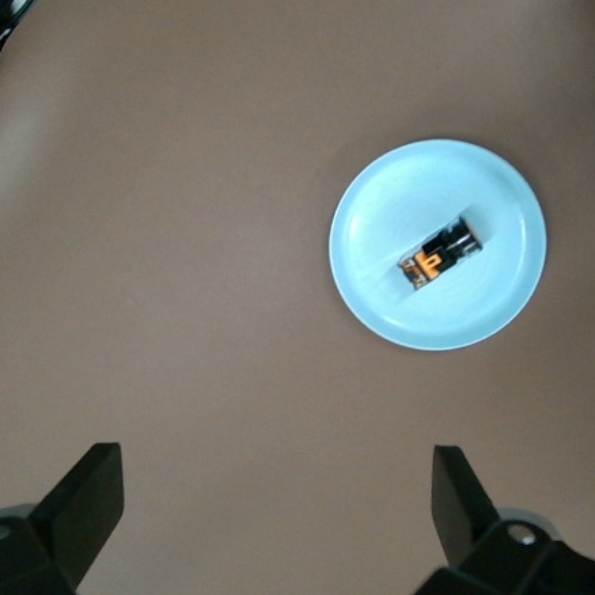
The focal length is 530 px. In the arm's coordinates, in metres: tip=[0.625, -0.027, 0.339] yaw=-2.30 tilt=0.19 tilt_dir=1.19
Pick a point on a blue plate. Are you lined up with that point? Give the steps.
Blue plate: at (413, 190)
Where the gripper would land: (362, 286)
Gap right in the image ≈ 0.045 m
Gap up in the image ≈ 0.087 m
Image right, in the arm's axes = (cos(yaw), sin(yaw)) = (cos(-2.30), sin(-2.30)) = (-0.666, -0.746)
Image up, in the arm's axes = (-sin(yaw), cos(yaw)) = (0.746, -0.666)
Move = gap right × image right + gap up × image up = 0.045 × (-0.666, -0.746) + 0.087 × (0.746, -0.666) = (0.035, -0.092) m
Target = tip + move = (0.625, -0.027) + (0.035, -0.092) = (0.660, -0.119) m
Length of the move = √(0.035² + (-0.092)²) = 0.098 m
Lined up (within 0.02 m)? 0.098 ≥ 0.02, so no
